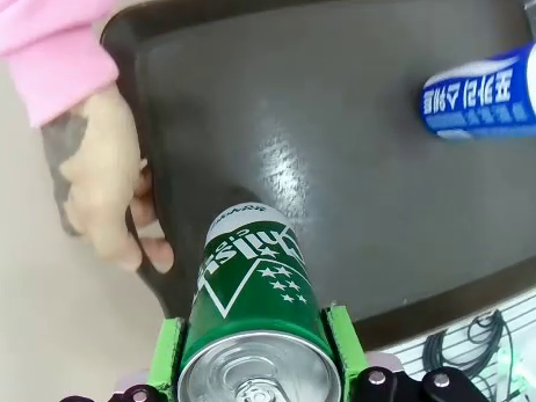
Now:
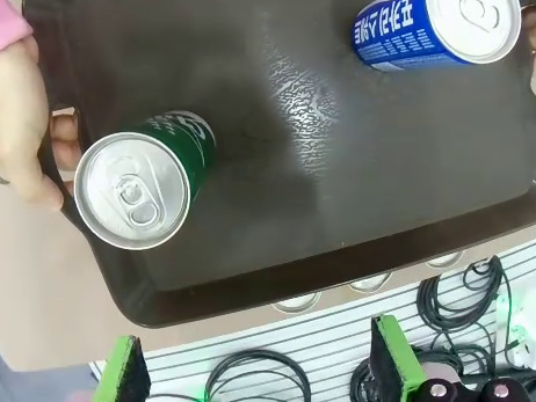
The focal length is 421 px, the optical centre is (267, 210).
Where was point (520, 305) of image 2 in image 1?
[520, 356]
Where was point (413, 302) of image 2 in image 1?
[419, 358]
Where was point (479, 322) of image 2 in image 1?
[481, 375]
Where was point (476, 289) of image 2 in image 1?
[479, 342]
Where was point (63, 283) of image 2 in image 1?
[71, 331]
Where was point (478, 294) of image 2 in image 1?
[481, 347]
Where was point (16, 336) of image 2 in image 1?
[14, 384]
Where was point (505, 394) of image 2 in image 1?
on the gripper
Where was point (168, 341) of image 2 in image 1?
hidden
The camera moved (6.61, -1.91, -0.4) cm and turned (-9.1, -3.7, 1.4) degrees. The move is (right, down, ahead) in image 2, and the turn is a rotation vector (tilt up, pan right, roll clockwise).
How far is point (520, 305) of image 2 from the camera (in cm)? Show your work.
Same point in image 1: (520, 356)
Lens distortion: too large to triangulate
Depth by eye: about 73.3 cm
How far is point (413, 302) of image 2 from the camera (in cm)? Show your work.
Same point in image 1: (419, 358)
Lens distortion: too large to triangulate
Depth by eye: about 74.3 cm
